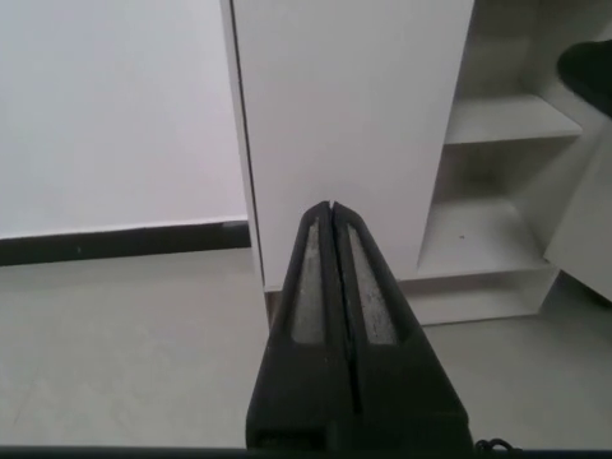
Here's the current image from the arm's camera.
Input: How far does the camera sit from point 557,43?
Output: Approx. 545 mm.
Input: Work out whether point 492,403 or point 478,329 is the more distant one.
Output: Point 478,329.
Input: From this vantage point, how far off is point 125,21?
Output: Approx. 534 mm.
Input: Tell me how far it is between point 557,43 and point 194,384.
Output: Approx. 662 mm.
Input: point 464,88 further than 300 mm from cam
Output: Yep.
